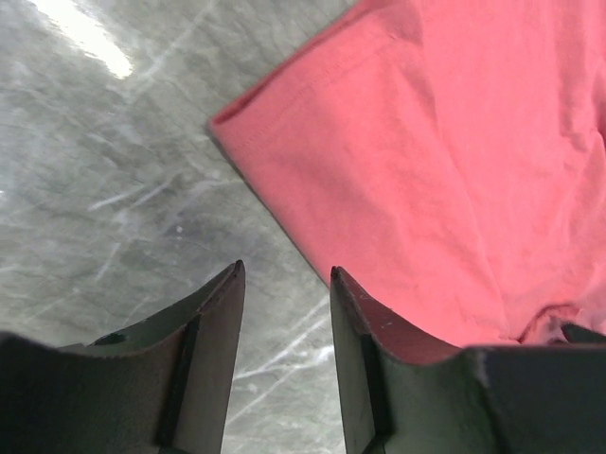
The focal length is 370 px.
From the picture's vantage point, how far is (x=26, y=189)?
14.4 cm

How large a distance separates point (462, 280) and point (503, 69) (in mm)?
170

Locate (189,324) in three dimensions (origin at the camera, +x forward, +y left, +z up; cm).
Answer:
(8.6, 2.6, -2.2)

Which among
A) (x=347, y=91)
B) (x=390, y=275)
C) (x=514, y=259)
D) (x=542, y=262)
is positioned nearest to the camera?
(x=347, y=91)

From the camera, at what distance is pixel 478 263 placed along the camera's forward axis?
327 millimetres

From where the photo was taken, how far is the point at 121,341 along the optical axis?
0.235 feet

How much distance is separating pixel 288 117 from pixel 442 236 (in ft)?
0.540

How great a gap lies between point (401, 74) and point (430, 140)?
2.04 inches

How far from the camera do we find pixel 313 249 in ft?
0.738

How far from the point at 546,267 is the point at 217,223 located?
1.248 ft

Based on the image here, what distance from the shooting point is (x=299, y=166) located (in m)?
0.203

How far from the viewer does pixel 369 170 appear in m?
0.228

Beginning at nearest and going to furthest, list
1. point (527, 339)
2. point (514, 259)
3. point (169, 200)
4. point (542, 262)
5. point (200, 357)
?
point (200, 357)
point (169, 200)
point (514, 259)
point (542, 262)
point (527, 339)

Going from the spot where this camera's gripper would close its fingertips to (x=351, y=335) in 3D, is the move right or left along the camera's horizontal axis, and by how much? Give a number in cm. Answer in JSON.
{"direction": "right", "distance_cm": 1.8}

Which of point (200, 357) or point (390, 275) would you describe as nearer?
point (200, 357)

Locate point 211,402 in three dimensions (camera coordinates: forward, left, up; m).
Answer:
(0.100, 0.024, -0.047)

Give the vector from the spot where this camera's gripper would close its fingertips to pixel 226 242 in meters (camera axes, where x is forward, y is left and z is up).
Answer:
(0.047, 0.034, 0.011)

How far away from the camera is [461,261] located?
0.313 m

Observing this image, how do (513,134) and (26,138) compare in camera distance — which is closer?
(26,138)

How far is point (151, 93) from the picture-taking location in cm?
15.5

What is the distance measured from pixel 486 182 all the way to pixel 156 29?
0.846ft

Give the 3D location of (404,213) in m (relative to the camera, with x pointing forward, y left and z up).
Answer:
(0.257, -0.071, 0.011)

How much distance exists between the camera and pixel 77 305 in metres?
0.167

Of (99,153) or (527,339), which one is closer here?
(99,153)

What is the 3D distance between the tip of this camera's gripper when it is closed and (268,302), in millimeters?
79

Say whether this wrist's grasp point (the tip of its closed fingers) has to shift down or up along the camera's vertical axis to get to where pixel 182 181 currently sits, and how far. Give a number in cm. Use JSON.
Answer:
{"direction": "up", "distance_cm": 4.0}
